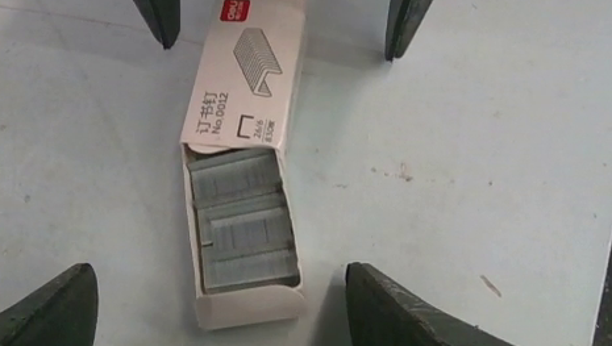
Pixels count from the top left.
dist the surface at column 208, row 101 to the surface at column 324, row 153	39 mm
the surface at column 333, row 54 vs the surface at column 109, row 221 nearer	the surface at column 109, row 221
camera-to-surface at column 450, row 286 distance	154 mm
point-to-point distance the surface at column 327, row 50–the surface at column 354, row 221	65 mm
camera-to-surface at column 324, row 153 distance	178 mm
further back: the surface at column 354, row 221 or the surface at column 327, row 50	the surface at column 327, row 50
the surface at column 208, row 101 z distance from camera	166 mm
